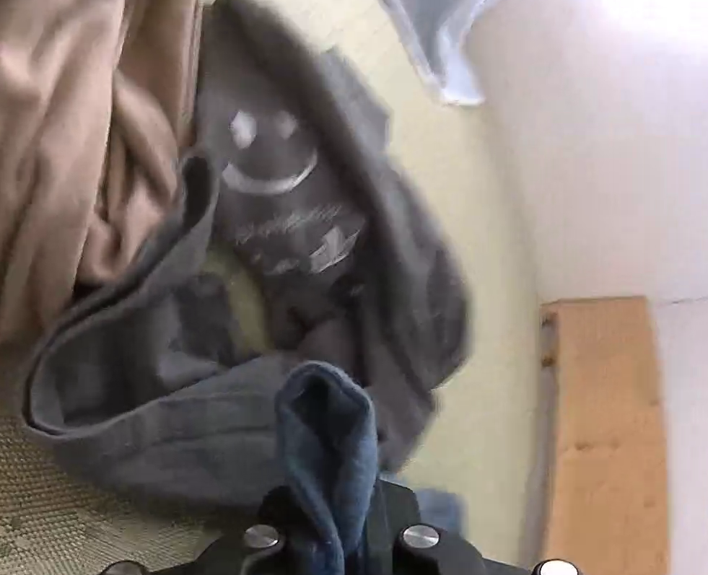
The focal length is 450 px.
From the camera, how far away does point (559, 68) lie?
106.5 centimetres

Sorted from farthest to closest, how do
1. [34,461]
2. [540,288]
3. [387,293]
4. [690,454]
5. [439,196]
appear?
[540,288]
[690,454]
[439,196]
[387,293]
[34,461]

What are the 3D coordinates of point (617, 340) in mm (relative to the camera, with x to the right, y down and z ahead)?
(991, 174, 1459)

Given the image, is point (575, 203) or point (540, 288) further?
point (540, 288)

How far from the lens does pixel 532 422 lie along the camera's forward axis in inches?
47.77

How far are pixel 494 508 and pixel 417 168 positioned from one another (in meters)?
0.636

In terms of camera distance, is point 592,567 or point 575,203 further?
point 575,203

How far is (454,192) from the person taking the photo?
66.9 cm

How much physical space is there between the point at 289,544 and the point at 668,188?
159.0 cm

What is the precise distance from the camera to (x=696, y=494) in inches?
39.26

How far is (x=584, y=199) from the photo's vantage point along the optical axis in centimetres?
132.8

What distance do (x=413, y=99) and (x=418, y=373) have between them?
42.6cm

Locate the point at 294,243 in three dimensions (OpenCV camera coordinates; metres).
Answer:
(-0.026, -0.020, 0.196)

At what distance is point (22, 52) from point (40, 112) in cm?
1.7

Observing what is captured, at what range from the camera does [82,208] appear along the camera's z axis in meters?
0.093

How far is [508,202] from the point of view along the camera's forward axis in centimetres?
118.0

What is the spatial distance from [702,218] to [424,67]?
4.112 ft

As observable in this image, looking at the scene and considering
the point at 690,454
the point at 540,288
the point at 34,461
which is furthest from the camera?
the point at 540,288

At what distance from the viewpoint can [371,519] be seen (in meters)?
0.080

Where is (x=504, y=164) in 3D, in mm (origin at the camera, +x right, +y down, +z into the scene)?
(447, -373, 1242)

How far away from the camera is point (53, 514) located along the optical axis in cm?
11.4

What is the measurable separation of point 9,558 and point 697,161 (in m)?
1.657

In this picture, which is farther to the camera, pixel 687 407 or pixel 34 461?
pixel 687 407
